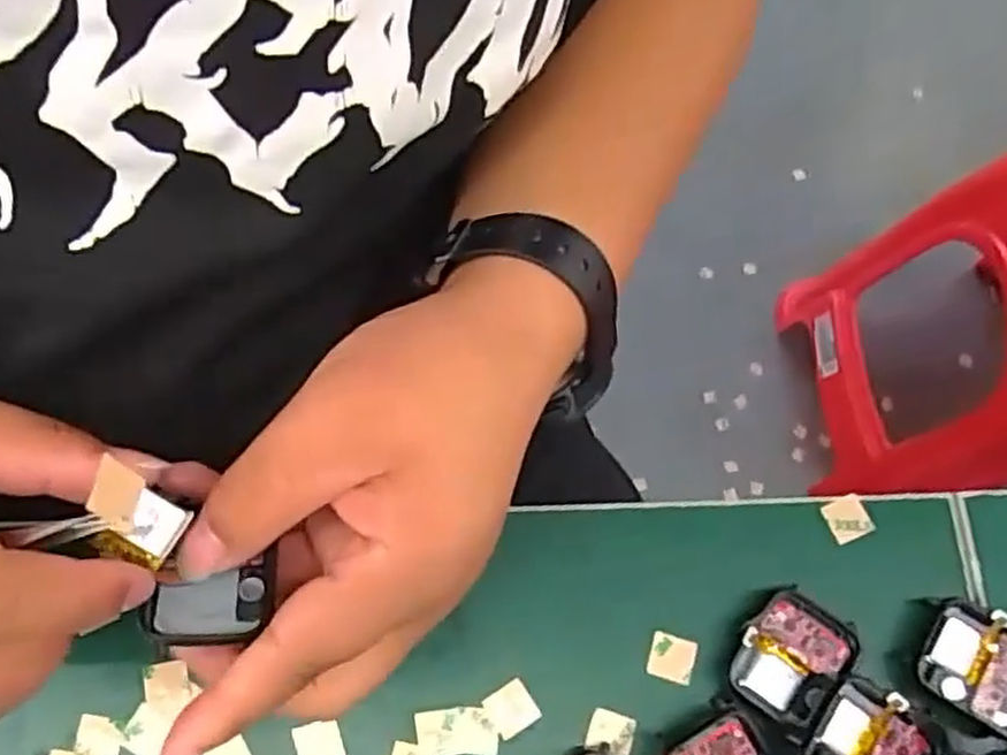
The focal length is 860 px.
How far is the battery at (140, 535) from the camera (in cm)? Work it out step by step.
Edges: (163, 495), (126, 561)
Real span ≈ 2.1 cm
Span in the image = sqrt((163 - 126)^2 + (561 - 495)^2) = 76 px
Depth = focal length * real span / span in the image = 860 * 2.1 / 76 = 23.8 cm
